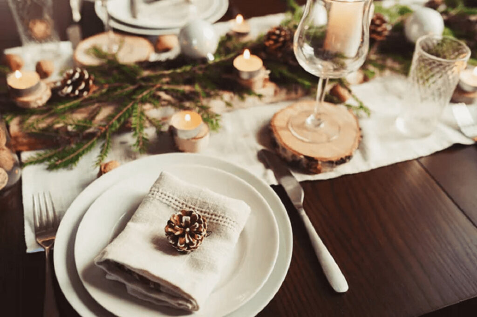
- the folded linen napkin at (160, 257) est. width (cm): 12
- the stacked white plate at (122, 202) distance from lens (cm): 74
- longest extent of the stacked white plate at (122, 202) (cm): 26
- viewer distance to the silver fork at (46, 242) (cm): 72
